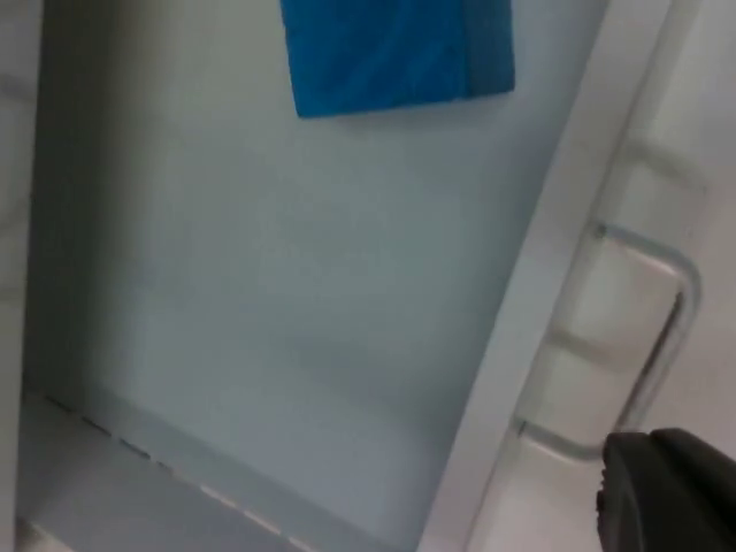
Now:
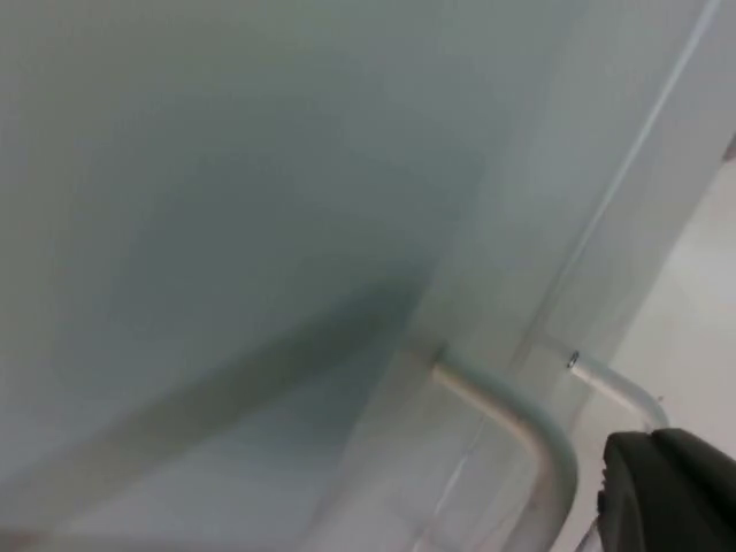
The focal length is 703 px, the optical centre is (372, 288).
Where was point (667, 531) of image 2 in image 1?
on the gripper
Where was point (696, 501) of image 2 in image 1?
on the gripper
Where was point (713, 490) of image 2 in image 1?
on the gripper
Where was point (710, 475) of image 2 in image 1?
on the gripper
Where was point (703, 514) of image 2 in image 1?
on the gripper
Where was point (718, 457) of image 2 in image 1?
on the gripper
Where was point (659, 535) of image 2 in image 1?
on the gripper
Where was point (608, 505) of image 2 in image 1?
on the gripper
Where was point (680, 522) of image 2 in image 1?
on the gripper
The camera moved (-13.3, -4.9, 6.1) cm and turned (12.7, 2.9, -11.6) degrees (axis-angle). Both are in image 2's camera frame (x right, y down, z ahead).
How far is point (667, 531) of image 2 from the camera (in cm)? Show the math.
In image 1: it moves with the camera, so can't triangulate
Depth ≈ 8.6 cm
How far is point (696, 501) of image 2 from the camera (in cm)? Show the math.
In image 1: it moves with the camera, so can't triangulate
Depth ≈ 9.2 cm
